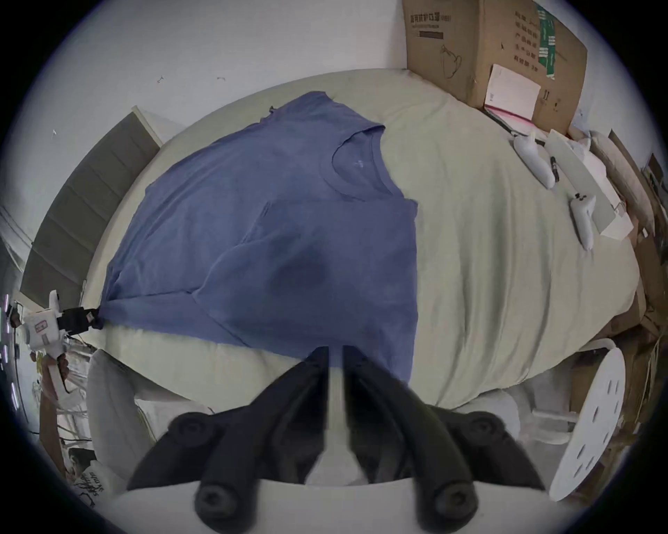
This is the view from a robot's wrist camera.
The distance between the lens and the spot at pixel [217, 134] is 46.3 centimeters.
The distance of the spot at pixel [171, 354] from the spot at pixel [365, 334] is about 26.9 centimeters.
From where the picture was taken, the spot at pixel [470, 306] is about 15.4 centimeters away.
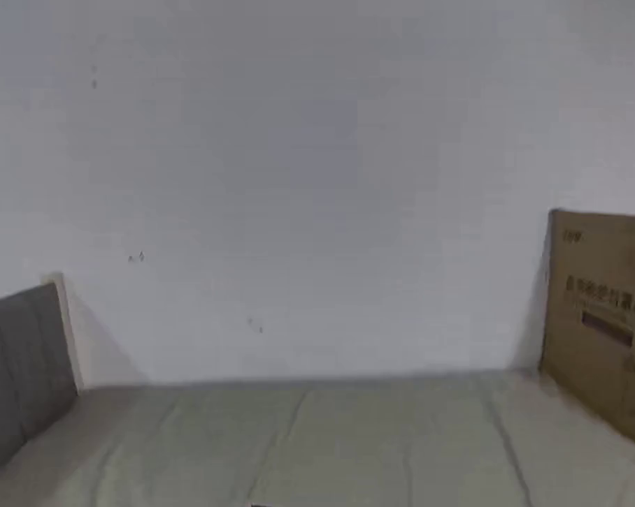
The distance between the lens and the spot at pixel [324, 140] is 108.5 centimeters.
The distance of the spot at pixel [324, 140] from the spot at pixel [451, 356] is about 72.4 centimeters.
From where the picture was taken, the spot at pixel [269, 125] is about 107.1 centimeters away.
